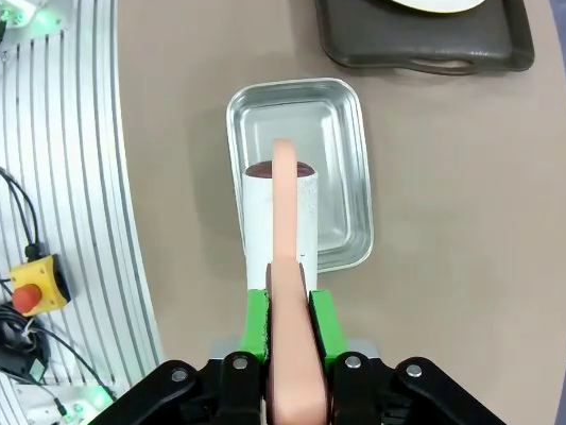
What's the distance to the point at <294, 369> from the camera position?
About 10.9 cm
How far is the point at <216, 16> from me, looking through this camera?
About 38.8 cm
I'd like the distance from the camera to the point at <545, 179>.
About 43.6 cm
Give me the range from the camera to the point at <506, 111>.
About 42.3 cm
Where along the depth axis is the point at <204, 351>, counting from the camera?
About 42.3 cm
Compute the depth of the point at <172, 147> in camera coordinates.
About 39.9 cm
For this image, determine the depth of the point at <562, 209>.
About 44.3 cm
